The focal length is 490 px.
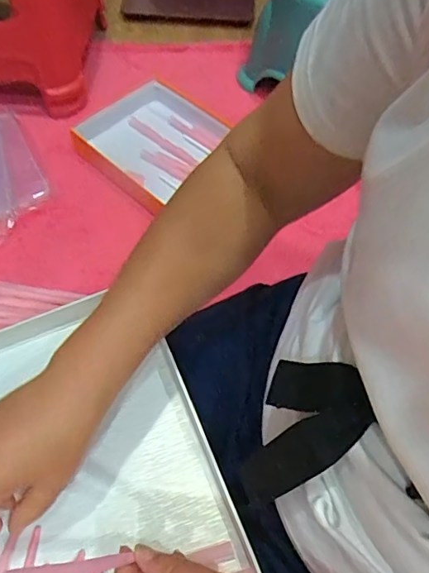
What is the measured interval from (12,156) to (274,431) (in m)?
0.62

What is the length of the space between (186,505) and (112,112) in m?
0.67

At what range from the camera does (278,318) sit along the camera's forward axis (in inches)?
16.88

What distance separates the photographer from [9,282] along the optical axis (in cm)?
65.3

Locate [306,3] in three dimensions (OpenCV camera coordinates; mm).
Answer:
(131, -422, 827)

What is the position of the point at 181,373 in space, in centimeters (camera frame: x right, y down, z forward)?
(-3.2, 7.9, 42.7)

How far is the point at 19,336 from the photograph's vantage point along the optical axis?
1.451 feet

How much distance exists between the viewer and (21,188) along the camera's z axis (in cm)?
73.1

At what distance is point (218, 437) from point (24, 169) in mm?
547

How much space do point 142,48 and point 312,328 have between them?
2.612 ft

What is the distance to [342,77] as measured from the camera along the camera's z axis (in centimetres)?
29.3

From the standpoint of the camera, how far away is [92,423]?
32.7 centimetres

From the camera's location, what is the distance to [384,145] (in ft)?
0.83

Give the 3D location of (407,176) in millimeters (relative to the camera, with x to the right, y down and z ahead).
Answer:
(82, -45, 232)

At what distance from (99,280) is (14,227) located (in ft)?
0.51

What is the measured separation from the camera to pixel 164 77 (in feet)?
3.11

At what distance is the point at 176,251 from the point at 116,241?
1.171 feet

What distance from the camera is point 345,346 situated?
0.31 metres
